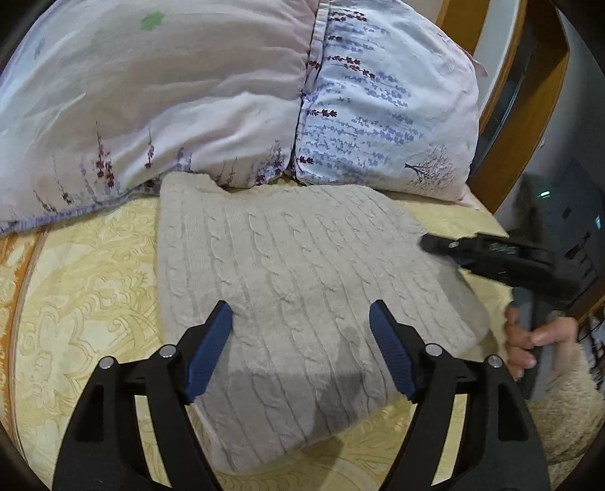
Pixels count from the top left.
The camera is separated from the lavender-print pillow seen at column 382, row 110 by 25.6 cm.
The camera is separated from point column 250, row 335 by 11.2 cm.
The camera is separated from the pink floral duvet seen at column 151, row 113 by 17.0 cm.
